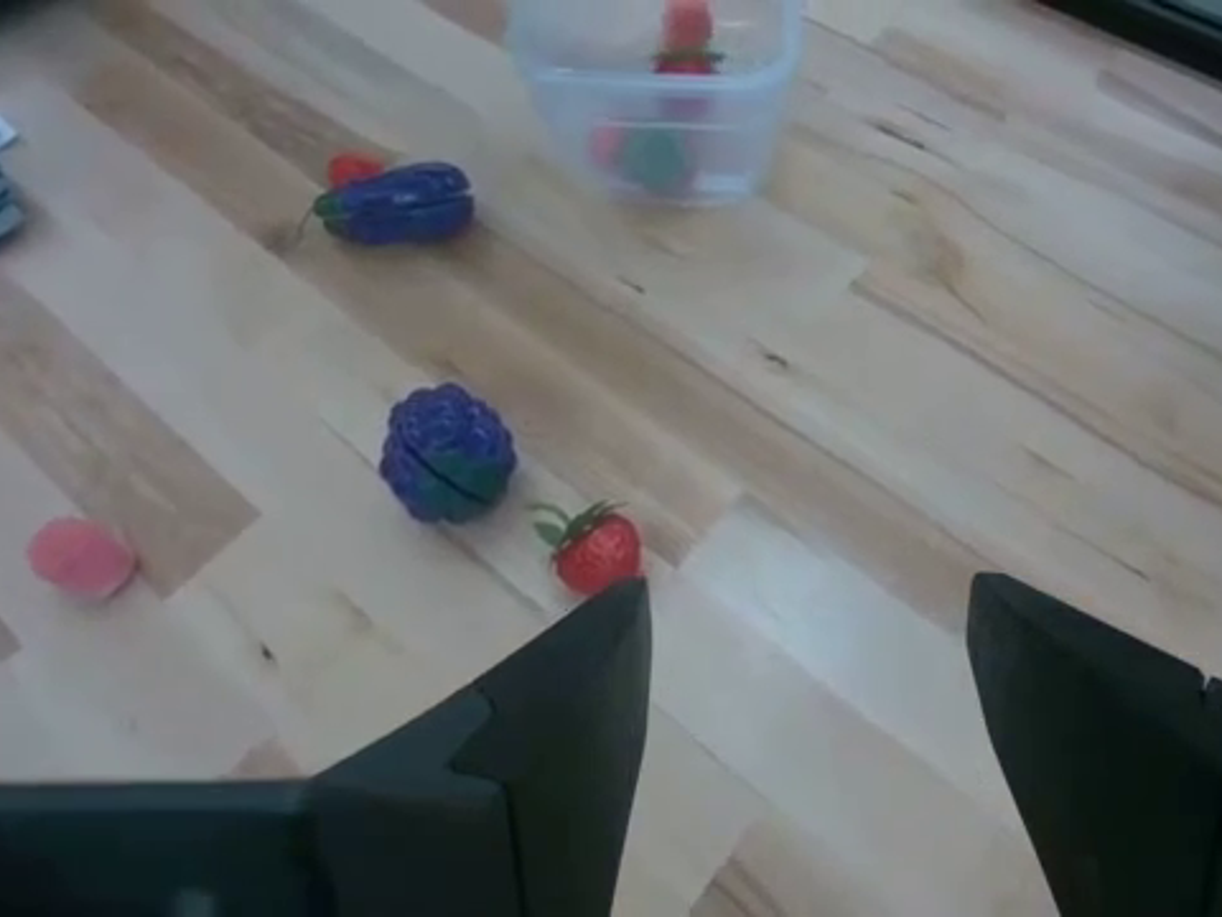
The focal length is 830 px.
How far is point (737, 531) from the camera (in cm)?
33.6
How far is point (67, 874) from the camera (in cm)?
3.6
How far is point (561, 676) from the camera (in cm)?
7.5
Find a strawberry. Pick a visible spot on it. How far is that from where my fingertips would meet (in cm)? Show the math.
Where the fingertips would meet: at (814, 604), depth ≈ 10.9 cm
Strawberry: at (591, 538), depth ≈ 30.1 cm
Forward = object depth - fingertip depth = 30.1 - 10.9 = 19.2 cm
Right of the fingertips ≈ -6.2 cm
Down from the fingertips ≈ 0.9 cm
Distance = √(forward² + right² + down²) = √(19.2² + (-6.2)² + 0.9²) = 20.2 cm
